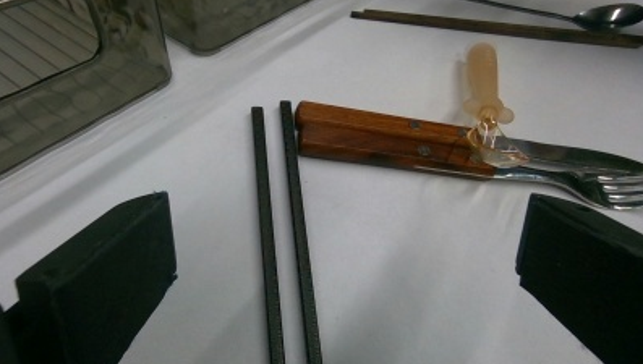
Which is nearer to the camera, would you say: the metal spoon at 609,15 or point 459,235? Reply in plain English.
Of the metal spoon at 609,15 and point 459,235, the one in front from the camera's view is point 459,235.
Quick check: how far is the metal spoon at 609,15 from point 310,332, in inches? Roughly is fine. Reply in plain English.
The 3D distance between the metal spoon at 609,15 and point 310,332 comes to 14 inches.
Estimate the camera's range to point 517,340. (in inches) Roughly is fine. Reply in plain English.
The depth of point 517,340 is 5 inches.
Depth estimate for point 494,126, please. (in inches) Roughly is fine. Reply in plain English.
Point 494,126 sits 7 inches from the camera.
